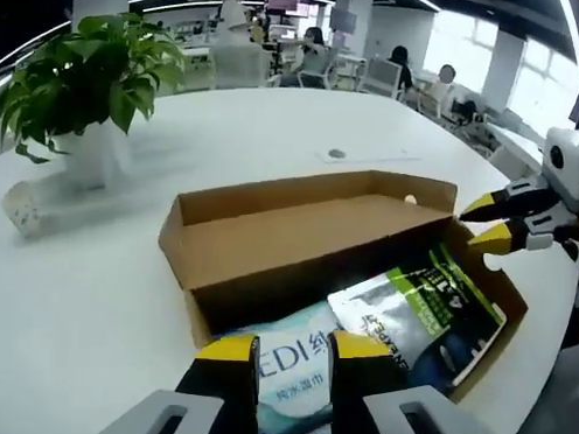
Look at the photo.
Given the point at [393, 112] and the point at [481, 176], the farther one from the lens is the point at [393, 112].
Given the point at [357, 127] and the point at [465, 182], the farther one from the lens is the point at [357, 127].
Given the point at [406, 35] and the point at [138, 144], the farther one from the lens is the point at [406, 35].
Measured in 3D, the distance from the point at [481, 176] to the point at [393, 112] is 45.3 centimeters.
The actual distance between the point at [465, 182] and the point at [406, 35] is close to 610.1 centimeters.
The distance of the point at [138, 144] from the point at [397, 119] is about 83.5 centimeters.
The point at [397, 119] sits 80.3 centimeters from the camera.
